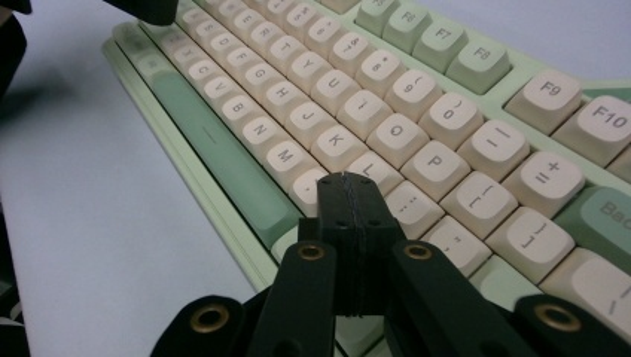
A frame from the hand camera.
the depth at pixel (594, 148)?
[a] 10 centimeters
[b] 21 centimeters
[a]

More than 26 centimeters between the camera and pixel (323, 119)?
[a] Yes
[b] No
[b]

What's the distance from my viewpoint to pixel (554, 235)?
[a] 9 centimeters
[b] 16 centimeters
[a]

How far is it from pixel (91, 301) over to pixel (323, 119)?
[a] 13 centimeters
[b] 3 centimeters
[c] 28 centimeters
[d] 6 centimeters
[a]

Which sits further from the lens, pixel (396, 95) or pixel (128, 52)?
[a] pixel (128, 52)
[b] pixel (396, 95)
[a]

